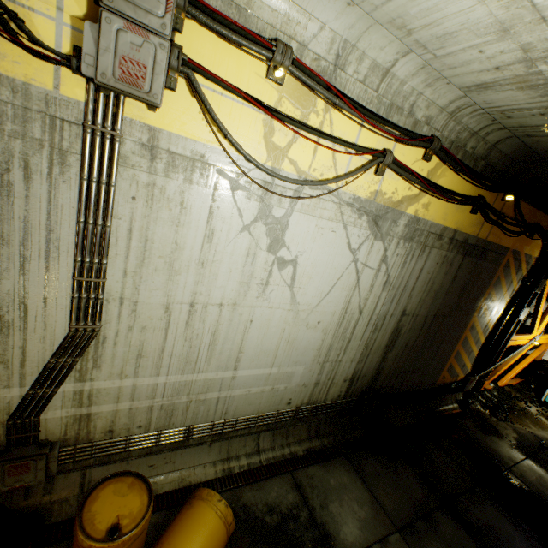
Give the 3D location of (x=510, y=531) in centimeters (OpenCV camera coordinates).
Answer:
(484, 526, 561)

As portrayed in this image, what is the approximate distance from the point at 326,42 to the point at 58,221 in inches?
144

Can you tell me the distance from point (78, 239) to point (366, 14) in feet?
13.1

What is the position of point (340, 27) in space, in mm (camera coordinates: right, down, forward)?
(772, -2864, 3188)

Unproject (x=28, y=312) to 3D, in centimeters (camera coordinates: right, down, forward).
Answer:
(-275, 43, 307)

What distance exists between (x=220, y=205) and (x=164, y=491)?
4.74 metres

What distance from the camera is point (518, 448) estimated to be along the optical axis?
8.16 m

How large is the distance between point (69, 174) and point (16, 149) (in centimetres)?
42

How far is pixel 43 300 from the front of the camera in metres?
3.08

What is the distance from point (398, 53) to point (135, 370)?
5.50 metres

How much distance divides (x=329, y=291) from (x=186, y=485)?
164 inches

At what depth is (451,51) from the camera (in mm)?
3211

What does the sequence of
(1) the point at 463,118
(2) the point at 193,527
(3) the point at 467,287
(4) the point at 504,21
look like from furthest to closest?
(3) the point at 467,287
(1) the point at 463,118
(2) the point at 193,527
(4) the point at 504,21

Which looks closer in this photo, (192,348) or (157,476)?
(192,348)

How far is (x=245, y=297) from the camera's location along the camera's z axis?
13.9 ft

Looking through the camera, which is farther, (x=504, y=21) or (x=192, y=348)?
(x=192, y=348)

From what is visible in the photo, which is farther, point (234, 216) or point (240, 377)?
point (240, 377)

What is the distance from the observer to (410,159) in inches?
181

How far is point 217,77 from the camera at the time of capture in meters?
2.85

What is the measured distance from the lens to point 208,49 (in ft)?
9.36

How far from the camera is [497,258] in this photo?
709 centimetres

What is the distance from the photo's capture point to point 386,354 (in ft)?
21.6

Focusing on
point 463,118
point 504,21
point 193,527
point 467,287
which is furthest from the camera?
point 467,287
